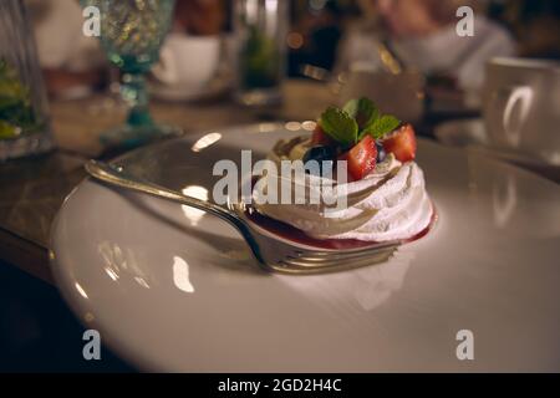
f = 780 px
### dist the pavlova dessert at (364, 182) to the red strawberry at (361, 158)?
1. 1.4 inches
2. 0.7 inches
2.

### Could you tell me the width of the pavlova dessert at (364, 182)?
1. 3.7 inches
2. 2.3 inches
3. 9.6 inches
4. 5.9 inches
1.

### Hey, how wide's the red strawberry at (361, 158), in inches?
0.7 inches

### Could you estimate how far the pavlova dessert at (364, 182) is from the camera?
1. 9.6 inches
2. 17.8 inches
2.

